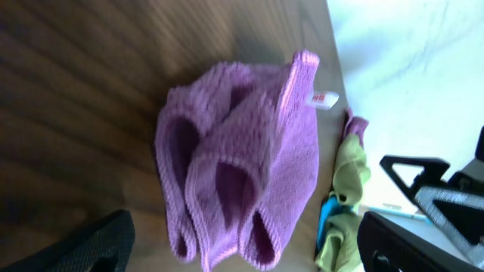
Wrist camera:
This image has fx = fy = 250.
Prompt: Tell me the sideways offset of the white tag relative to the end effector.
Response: Right: 0.053 metres

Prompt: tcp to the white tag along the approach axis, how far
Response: 0.093 metres

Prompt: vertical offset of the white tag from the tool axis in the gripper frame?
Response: Up: 0.019 metres

